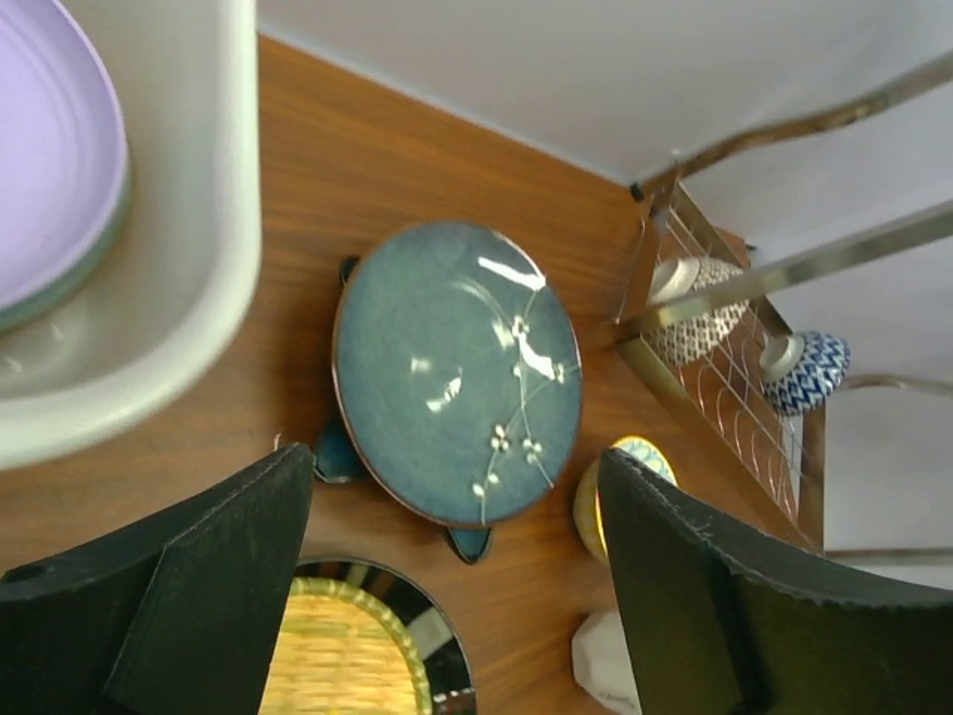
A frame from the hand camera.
If the gripper moves 70 mm in the direction it points, is it still short of the lilac plate at column 64, row 152, or not? Return a boolean.
True
Tell me whether the lilac plate at column 64, row 152 is left or right of the end effector.
Left.
